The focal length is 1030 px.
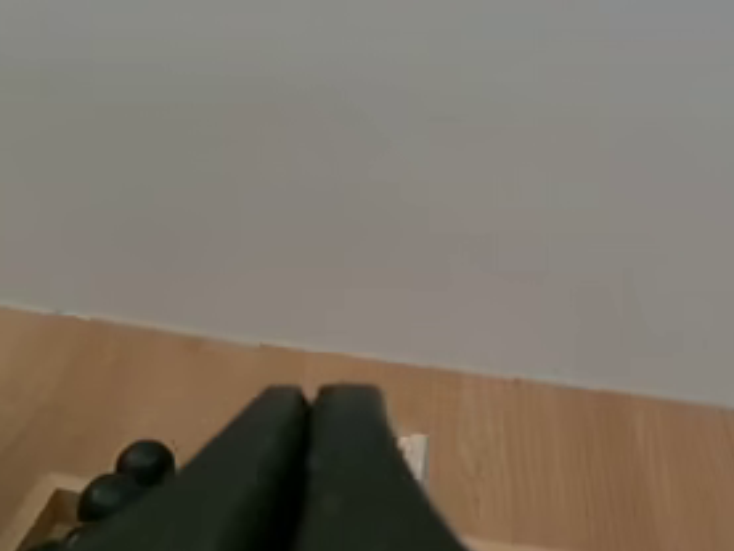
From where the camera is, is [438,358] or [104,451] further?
[438,358]

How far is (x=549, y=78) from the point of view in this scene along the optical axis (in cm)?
45.3

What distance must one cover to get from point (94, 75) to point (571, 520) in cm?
29.1

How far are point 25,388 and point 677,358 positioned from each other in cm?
30.9

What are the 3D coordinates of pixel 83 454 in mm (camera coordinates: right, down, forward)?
(-116, 72, 441)

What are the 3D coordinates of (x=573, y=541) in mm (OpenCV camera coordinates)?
(83, 105, 419)

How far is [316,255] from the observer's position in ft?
1.671

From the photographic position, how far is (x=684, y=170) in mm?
465

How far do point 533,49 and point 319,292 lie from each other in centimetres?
16.2

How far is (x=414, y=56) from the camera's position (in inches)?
17.97

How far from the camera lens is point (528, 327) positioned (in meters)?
0.512

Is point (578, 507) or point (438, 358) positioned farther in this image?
point (438, 358)

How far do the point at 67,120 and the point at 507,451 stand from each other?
25.7 cm

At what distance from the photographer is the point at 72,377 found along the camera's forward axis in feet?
1.610

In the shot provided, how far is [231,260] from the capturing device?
516mm

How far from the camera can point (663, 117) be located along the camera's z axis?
45.5 centimetres

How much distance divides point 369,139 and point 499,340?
122mm

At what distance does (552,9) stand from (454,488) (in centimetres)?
21.0

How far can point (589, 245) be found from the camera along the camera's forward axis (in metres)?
0.488

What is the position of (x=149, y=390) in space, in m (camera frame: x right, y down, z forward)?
(-0.098, 0.051, 0.487)

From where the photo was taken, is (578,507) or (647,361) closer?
(578,507)
